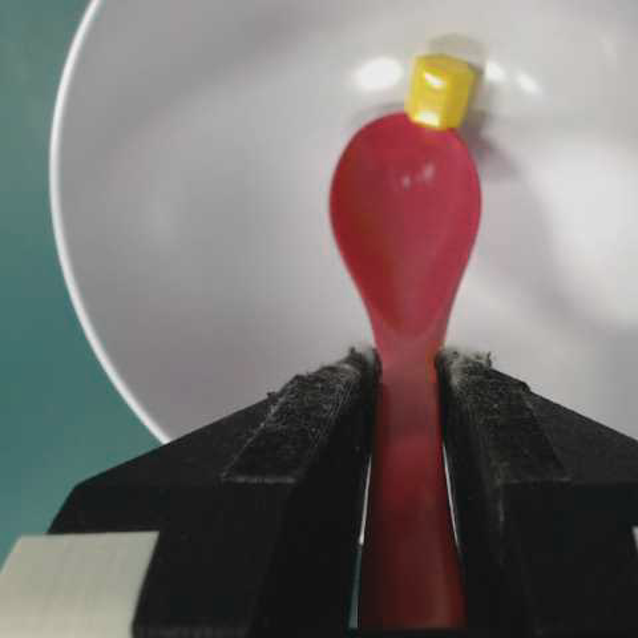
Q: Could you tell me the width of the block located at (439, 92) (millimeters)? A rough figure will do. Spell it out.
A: Sixteen millimetres
